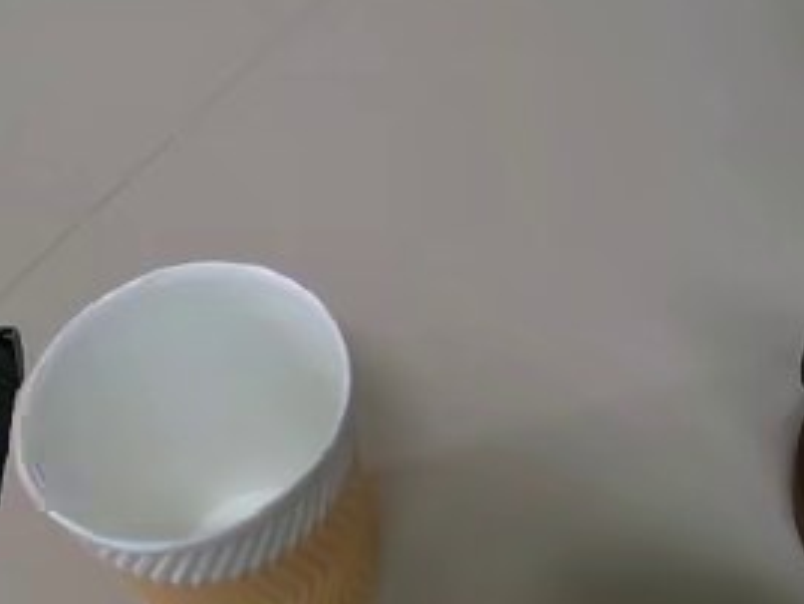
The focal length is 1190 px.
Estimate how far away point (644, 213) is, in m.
0.359
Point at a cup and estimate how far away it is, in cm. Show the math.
Location: (180, 429)
Opposite edges: (85, 312), (372, 592)
Size in pixels = sqrt((372 - 85)**2 + (592 - 312)**2) = 401 px
True size ~ 9.8 cm
Depth = focal length * true size / size in pixels = 1190 * 9.8 / 401 = 29.1 cm
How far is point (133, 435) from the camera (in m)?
0.279
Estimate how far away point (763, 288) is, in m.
0.332
